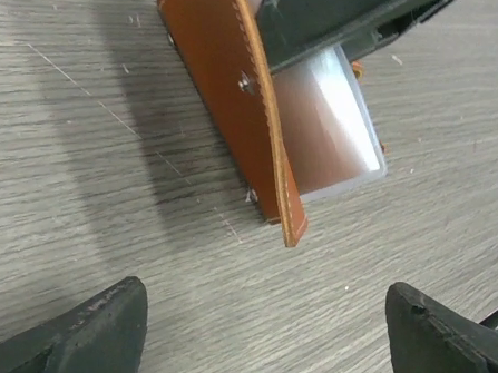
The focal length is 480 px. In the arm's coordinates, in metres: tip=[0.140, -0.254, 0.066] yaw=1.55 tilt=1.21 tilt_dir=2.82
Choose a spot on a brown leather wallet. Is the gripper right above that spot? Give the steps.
Brown leather wallet: at (202, 1)
Where the gripper would land: (182, 305)
Gap right in the picture: about -0.017 m, after correcting for the viewing angle (in raw pixels, the point is right of the landing spot)
Gap up in the picture: about 0.107 m
Picture right, in the arm's axes = (cos(yaw), sin(yaw)) = (cos(1.55), sin(1.55)) = (0.021, 1.000)
Picture up, in the arm's axes = (-sin(yaw), cos(yaw)) = (-1.000, 0.021)
Move = gap right * picture right + gap up * picture up = -0.017 * (0.021, 1.000) + 0.107 * (-1.000, 0.021) = (-0.107, -0.015) m
Target = tip + move = (0.140, -0.254) + (-0.107, -0.015) = (0.033, -0.269) m
Distance to move = sqrt((-0.107)^2 + (-0.015)^2) = 0.108 m
Lined up (within 0.02 m)? 0.108 >= 0.02, so no
